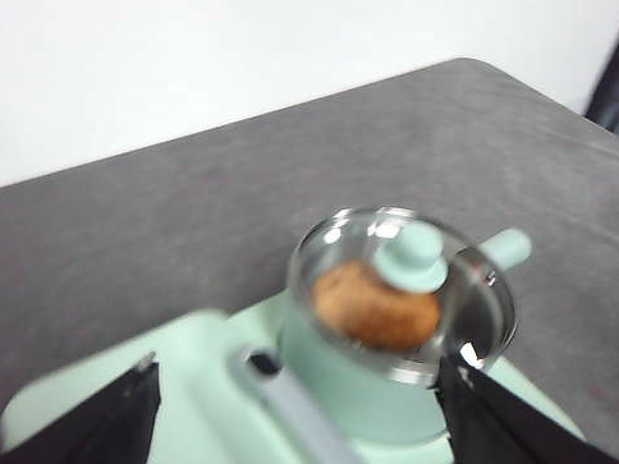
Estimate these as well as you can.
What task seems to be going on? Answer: It looks like a pretend or real cooking task, with a gripper working near a pot that holds a food-like item.
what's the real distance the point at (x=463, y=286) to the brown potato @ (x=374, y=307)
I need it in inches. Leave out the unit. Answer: 3.9
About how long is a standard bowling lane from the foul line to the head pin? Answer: It is 60 feet, or about 18.3 metres, from the foul line to the head pin.
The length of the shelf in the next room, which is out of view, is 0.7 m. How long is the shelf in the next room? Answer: The shelf in the next room is 0.7 m long.
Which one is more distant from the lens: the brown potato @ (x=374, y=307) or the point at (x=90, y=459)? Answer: brown potato @ (x=374, y=307)
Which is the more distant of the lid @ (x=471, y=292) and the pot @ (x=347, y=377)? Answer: lid
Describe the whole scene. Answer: A mint green pot with a clear lid and a round green knob sits on a mint green base on a dark grey surface. A brownish-orange, rounded item can be seen inside the pot. Black gripper fingers show at the bottom edge, and there is a white background behind the surface.
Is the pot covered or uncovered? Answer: The pot is covered with a see-through lid.
